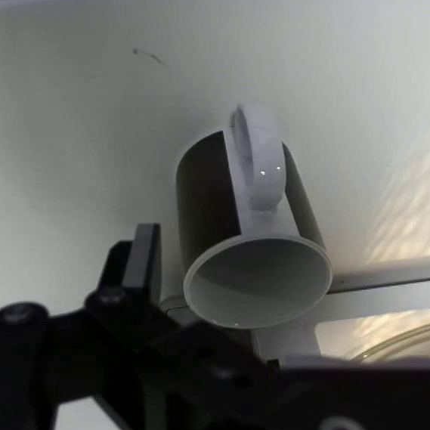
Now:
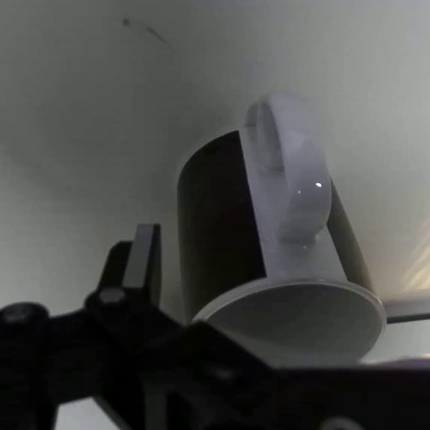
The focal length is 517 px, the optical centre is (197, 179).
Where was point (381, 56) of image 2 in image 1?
[329, 71]
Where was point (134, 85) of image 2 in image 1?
[140, 97]
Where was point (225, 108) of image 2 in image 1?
[213, 113]
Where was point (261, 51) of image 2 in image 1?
[237, 70]
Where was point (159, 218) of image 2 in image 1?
[159, 206]
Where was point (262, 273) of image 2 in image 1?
[237, 233]
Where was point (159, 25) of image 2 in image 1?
[159, 52]
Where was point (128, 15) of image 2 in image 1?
[136, 45]
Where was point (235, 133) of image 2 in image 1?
[220, 132]
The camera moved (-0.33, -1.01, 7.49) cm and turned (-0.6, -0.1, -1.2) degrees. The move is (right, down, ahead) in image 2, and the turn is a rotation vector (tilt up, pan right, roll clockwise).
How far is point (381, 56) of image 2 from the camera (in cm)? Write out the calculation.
Same point in image 1: (329, 71)
Lens distortion: small
With the camera's turn undone = (329, 71) rotated by (0.6, 0.1, 1.2) degrees = (333, 68)
Shift in x = 333 − 381 = -48 px
Pixels from centre = 333 − 197 = 136 px
Depth = (focal length × move right − pixels from centre × move ahead) ÷ shift = (517 × (-0.33) − 136 × 7.49) ÷ (-48) = (-170.61 − 1018.64) ÷ (-48) = -1189.25 ÷ (-48) = 24.8 cm
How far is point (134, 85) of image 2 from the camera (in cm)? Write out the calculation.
Same point in image 1: (140, 97)
Lens distortion: small
With the camera's turn undone = (140, 97) rotated by (0.6, 0.1, 1.2) degrees = (143, 90)
Shift in x = 143 − 134 = 9 px, too small to triangulate
Depth by eye ≈ 25.0 cm
